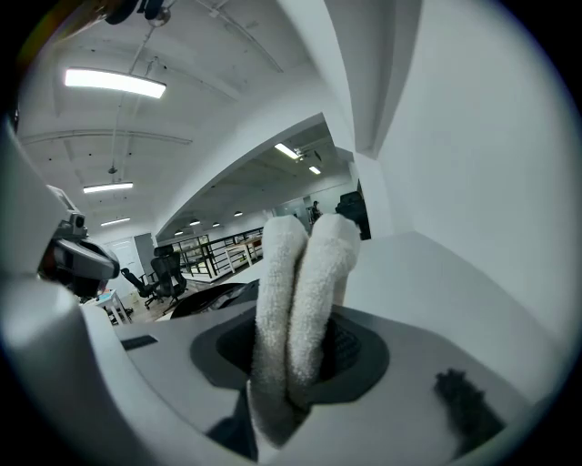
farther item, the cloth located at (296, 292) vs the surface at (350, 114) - the surface at (350, 114)
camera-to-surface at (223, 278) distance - 132.6 inches
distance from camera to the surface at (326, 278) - 2.8 inches
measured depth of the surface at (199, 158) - 94.6 inches
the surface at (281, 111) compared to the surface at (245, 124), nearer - the surface at (281, 111)
